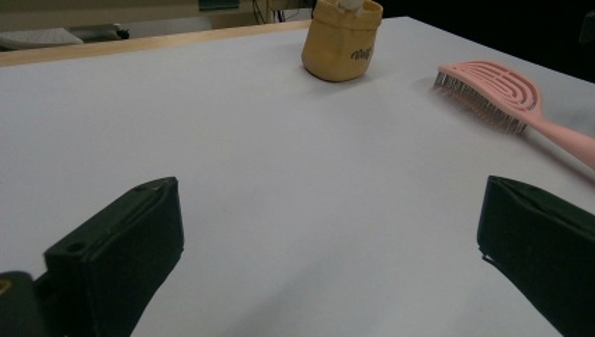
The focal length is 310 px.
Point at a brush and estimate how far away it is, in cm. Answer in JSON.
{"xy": [498, 93], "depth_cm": 31.2}
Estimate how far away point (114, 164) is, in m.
0.207
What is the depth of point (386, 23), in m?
0.599
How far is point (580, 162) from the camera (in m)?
0.293
